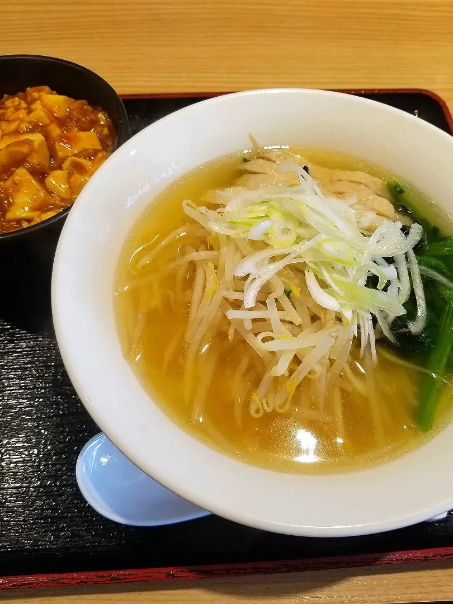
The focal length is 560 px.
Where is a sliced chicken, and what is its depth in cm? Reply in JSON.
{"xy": [362, 197], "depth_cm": 28.4}
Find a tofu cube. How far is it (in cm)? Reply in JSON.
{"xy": [24, 196], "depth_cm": 27.5}
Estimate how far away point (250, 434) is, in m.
0.24
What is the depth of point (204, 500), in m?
0.19
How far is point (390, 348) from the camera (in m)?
0.26
